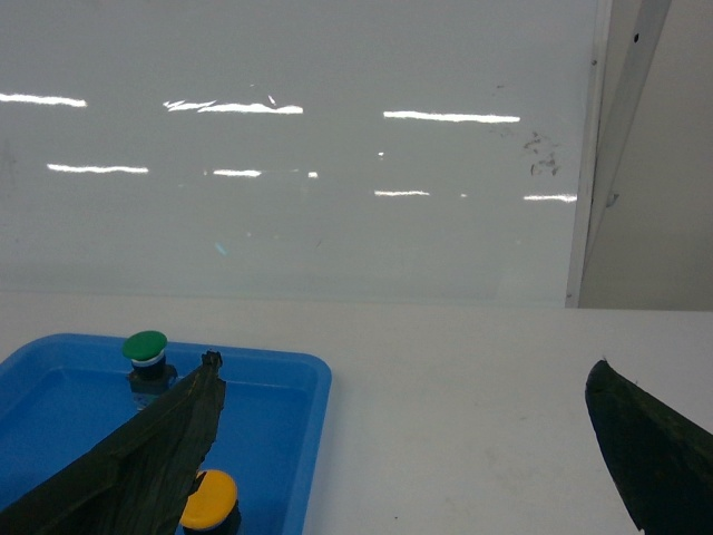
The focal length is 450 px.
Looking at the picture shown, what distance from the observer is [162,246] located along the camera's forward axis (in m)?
0.621

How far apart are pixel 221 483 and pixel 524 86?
56.6 centimetres

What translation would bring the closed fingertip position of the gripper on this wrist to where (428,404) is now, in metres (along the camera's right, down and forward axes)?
(0.056, 0.102, 0.363)

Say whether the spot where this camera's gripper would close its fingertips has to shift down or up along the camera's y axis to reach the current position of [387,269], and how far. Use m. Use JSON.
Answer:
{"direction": "up", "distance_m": 0.041}

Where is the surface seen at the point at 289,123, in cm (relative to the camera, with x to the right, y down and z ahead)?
(-9.8, -20.6, 57.9)

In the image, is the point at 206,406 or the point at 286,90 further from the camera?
the point at 286,90

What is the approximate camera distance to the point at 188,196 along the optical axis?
602mm

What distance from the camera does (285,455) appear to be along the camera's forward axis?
39.9 cm

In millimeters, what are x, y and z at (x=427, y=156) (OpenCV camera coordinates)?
(82, -167, 594)

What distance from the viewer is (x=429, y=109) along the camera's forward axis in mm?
578

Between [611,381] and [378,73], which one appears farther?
[378,73]

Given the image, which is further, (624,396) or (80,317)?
(80,317)

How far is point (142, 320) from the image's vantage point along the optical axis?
569mm

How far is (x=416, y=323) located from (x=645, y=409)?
502mm

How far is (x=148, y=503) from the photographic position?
0.241 feet

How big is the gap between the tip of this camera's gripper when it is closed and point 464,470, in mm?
341

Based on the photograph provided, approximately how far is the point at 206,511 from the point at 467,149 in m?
0.505

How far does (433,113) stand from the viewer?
57.9cm

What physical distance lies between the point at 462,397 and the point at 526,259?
0.253 m

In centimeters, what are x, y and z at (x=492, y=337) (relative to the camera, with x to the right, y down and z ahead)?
(16.1, 6.9, 56.7)

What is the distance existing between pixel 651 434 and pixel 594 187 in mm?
612

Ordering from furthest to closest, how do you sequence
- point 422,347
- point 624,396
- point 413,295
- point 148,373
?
1. point 413,295
2. point 422,347
3. point 148,373
4. point 624,396

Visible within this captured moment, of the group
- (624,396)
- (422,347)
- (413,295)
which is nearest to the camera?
(624,396)

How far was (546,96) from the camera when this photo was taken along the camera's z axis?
1.917 feet

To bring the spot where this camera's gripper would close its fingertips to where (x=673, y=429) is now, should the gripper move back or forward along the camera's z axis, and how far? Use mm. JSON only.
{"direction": "back", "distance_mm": 23}

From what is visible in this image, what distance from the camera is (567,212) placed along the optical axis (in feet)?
2.031

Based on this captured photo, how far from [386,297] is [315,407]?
259 millimetres
